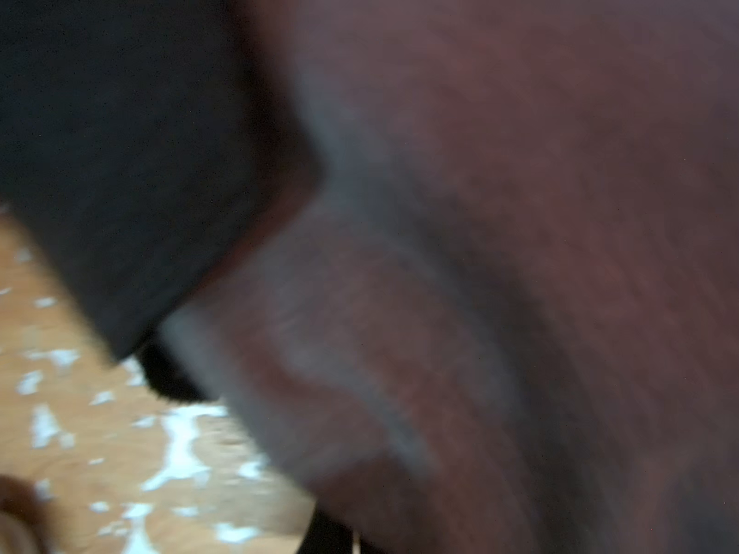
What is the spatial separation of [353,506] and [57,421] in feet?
0.364

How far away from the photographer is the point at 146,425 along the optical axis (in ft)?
0.339

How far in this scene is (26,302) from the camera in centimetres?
10.5

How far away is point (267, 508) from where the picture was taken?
10.1 cm

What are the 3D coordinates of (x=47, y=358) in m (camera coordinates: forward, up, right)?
(0.105, -0.027, -0.112)

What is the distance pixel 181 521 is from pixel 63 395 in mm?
58

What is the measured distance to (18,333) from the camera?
10.6 centimetres

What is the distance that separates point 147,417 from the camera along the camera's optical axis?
103 mm

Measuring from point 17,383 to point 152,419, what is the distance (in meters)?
0.052

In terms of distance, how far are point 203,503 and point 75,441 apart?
5.0cm

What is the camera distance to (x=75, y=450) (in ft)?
0.345

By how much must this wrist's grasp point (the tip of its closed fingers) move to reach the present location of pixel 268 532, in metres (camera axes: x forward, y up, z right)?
(0.006, -0.028, -0.031)

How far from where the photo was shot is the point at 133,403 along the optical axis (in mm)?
104

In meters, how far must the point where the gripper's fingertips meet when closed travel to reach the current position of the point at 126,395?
0.082

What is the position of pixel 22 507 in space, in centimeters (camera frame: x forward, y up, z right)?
(10.7, -7.6, -12.3)

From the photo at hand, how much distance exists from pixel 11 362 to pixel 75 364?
0.025 meters

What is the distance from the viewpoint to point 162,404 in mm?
103

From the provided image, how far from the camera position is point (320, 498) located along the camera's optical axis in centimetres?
7.6

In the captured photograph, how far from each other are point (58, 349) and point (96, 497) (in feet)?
0.163

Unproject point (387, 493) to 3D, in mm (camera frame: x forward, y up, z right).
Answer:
(73, -47, 4)
